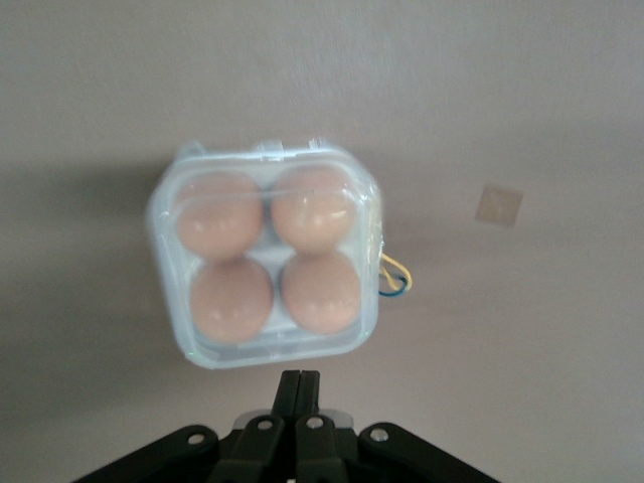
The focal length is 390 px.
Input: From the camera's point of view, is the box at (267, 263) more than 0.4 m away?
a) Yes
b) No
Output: b
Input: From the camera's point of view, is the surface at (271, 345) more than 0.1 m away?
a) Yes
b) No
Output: a
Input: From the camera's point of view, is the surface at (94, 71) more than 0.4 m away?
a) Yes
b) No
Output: b
